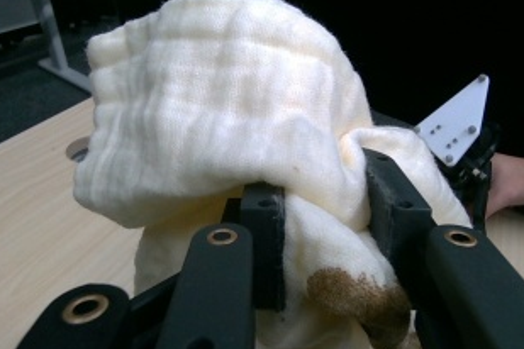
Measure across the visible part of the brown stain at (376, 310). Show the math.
True size ≈ 2.1 cm
Edges: (326, 268), (405, 334)
Size in pixels = sqrt((405 - 326)^2 + (334 - 268)^2) = 103 px
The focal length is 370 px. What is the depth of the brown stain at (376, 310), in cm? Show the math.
Depth = focal length * true size / size in pixels = 370 * 2.1 / 103 = 7.5 cm
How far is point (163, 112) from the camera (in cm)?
9.4
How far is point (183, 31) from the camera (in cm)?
9.9
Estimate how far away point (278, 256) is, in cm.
8.1
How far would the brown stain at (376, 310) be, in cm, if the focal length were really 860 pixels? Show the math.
Depth = focal length * true size / size in pixels = 860 * 2.1 / 103 = 17.5 cm
